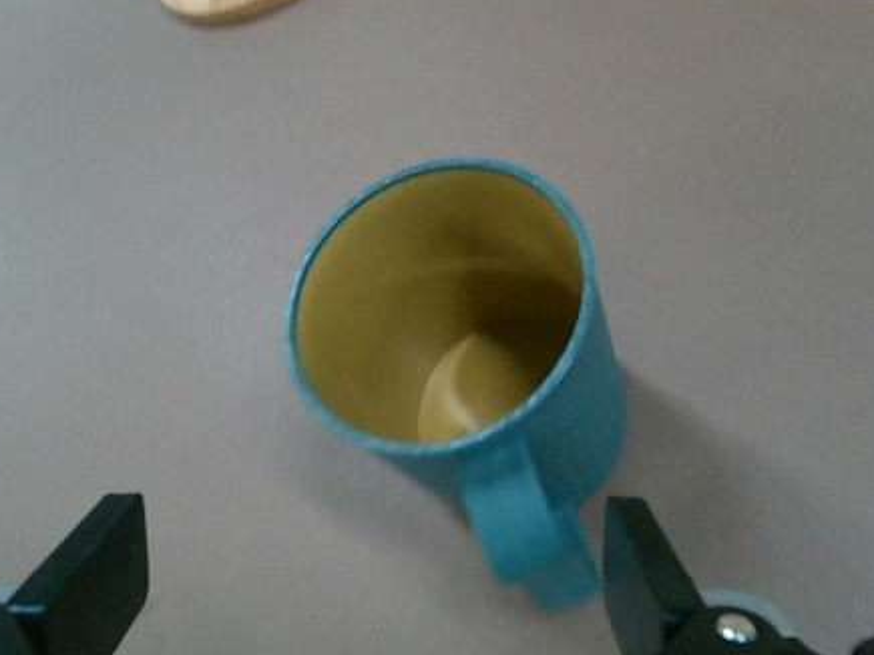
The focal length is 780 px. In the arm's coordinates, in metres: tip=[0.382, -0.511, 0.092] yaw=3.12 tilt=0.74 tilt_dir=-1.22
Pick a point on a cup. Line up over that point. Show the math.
Cup: at (447, 312)
Spot straight below the gripper: (494, 611)
Error right in the picture ~ -0.002 m
Error up in the picture ~ 0.090 m
Picture right, in the arm's axes = (cos(yaw), sin(yaw)) = (cos(3.12), sin(3.12)) = (-1.000, 0.022)
Picture up, in the arm's axes = (-sin(yaw), cos(yaw)) = (-0.022, -1.000)
Move = error right * picture right + error up * picture up = -0.002 * (-1.000, 0.022) + 0.090 * (-0.022, -1.000) = (0.000, -0.090) m
New position = tip + move = (0.382, -0.511) + (0.000, -0.090) = (0.382, -0.601) m
Distance to move = sqrt(0.000**2 + (-0.090)**2) = 0.090 m
Lined up before the move (within 0.02 m)? 0.090 >= 0.02, so no
